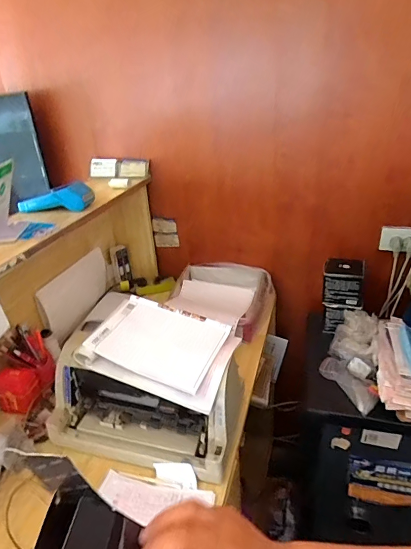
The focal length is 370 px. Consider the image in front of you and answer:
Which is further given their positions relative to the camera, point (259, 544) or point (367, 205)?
point (367, 205)

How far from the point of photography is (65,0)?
104.5 cm

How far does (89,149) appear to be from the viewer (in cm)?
124.9

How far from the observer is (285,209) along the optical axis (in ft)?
3.883

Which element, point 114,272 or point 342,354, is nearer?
point 342,354

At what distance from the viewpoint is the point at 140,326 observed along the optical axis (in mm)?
793

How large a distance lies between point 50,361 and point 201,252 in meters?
0.608

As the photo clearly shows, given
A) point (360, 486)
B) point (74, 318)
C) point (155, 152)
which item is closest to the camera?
point (360, 486)

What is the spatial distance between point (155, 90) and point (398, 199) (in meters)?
0.788

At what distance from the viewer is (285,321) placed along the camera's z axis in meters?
1.282

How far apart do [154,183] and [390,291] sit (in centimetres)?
80.9

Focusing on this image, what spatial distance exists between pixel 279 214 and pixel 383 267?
0.343 meters

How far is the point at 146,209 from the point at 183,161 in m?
0.200

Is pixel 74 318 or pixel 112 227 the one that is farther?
pixel 112 227

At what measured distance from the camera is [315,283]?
1.231m

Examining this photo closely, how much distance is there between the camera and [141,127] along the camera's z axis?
3.882ft

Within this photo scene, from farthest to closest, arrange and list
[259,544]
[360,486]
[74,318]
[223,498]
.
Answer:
[74,318]
[360,486]
[223,498]
[259,544]

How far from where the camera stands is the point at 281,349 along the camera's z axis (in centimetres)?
129.7

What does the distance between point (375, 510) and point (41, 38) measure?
1632 mm

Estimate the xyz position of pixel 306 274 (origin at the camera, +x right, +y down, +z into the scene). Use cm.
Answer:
(33.2, 0.1, 123.9)

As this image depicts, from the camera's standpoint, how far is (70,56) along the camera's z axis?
1.141 meters

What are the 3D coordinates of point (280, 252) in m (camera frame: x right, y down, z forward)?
(0.249, -0.071, 1.243)

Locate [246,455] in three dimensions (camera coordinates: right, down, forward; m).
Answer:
(0.165, 0.727, 1.511)
